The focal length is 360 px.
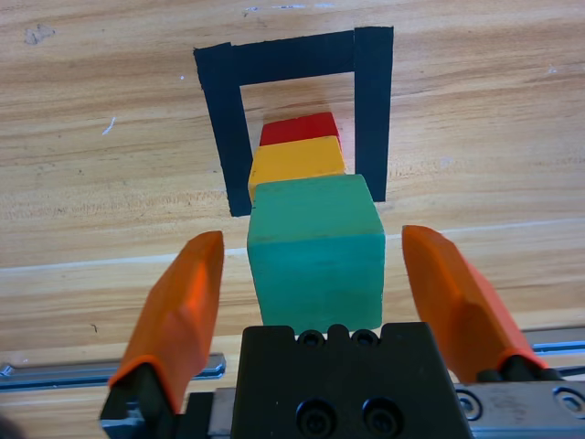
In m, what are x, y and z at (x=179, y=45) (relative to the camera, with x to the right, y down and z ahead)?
(-0.058, -0.091, 0.184)

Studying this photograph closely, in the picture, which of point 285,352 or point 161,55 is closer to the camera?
point 285,352

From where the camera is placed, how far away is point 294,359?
0.236 feet

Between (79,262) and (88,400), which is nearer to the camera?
(79,262)

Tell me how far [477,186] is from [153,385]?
0.220 m

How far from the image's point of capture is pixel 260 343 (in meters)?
0.076

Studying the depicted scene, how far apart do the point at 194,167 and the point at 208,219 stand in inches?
1.51

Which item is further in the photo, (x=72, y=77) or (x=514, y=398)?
(x=72, y=77)

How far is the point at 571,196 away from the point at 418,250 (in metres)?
0.183

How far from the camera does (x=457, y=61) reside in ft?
0.618

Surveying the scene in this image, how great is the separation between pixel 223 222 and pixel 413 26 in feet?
0.524

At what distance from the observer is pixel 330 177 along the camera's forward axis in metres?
0.136

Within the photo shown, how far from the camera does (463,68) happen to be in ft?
0.624

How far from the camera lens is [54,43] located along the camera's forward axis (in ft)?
0.599

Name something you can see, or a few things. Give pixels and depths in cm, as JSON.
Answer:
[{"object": "green cube", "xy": [317, 249], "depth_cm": 10.8}]

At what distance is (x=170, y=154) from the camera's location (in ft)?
0.710

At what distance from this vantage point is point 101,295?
0.922ft

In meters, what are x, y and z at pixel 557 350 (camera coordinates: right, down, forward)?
(0.222, 0.108, 0.298)
